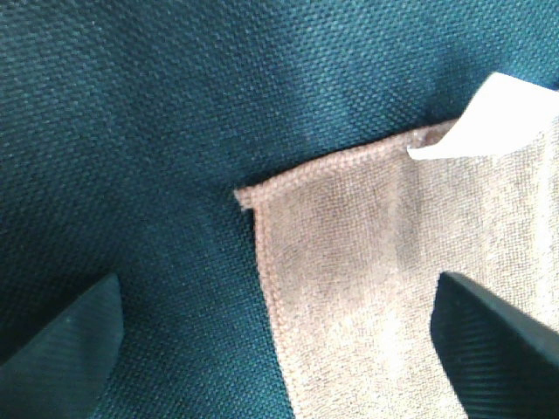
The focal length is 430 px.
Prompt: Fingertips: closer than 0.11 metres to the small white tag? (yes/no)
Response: Yes.

